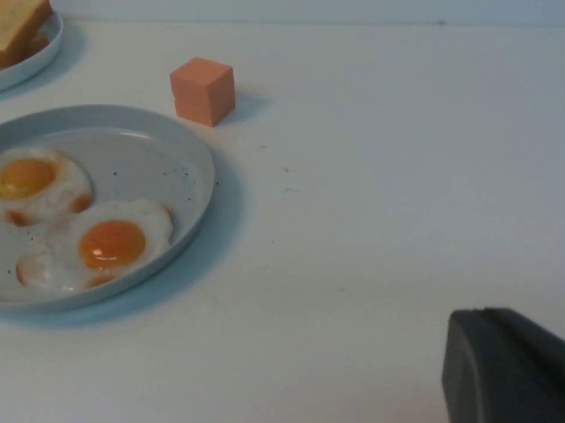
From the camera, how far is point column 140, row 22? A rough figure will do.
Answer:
55 centimetres.
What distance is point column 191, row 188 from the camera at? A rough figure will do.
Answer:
35 centimetres.
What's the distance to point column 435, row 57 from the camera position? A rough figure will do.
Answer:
49 centimetres.
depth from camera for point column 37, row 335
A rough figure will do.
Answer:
27 centimetres.
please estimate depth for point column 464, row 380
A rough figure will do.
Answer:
9 centimetres.
